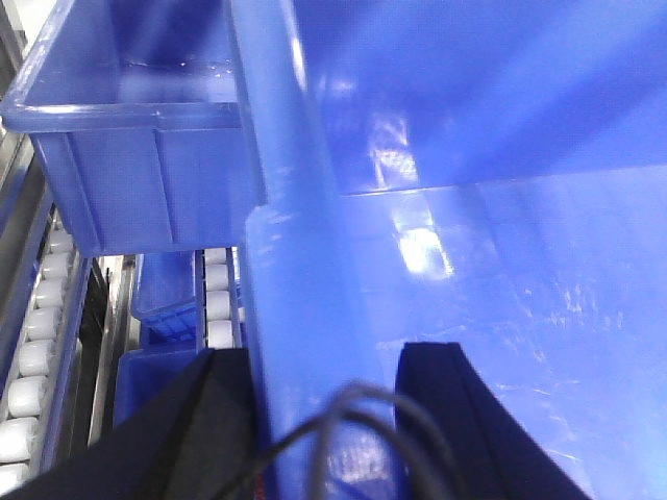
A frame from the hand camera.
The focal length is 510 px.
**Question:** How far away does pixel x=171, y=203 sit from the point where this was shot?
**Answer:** about 45.9 cm

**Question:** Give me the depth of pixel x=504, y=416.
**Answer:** about 8.2 cm

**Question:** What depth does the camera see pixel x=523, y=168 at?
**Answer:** about 34.1 cm

